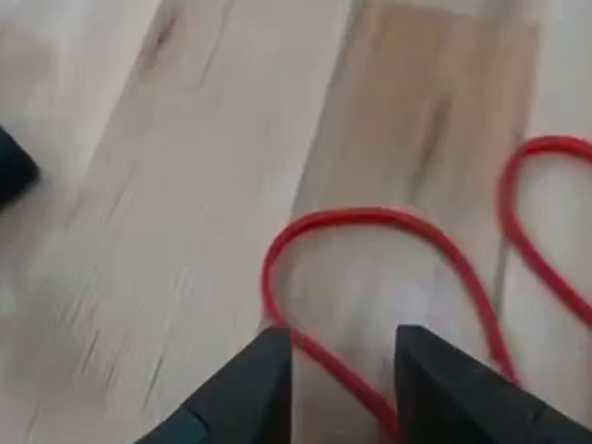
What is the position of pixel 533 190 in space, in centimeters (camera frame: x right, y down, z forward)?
(4.9, -0.6, 12.9)

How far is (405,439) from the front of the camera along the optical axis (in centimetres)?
9.6

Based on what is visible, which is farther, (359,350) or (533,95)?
(533,95)

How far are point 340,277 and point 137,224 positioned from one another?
0.042 metres

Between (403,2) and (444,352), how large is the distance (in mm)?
90

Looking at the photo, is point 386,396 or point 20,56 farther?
point 20,56

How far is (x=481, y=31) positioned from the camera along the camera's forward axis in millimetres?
145

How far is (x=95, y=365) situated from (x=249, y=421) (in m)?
0.057

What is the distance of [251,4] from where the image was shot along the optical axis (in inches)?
5.84

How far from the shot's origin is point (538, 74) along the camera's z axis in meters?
0.140

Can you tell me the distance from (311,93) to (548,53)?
55mm

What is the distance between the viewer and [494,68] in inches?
5.54

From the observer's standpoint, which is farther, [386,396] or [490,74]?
[490,74]

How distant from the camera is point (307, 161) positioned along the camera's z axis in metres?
0.131

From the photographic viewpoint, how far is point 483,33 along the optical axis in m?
0.144

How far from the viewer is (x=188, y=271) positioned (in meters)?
0.122

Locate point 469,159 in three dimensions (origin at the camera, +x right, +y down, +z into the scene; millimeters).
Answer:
(36, -13, 131)
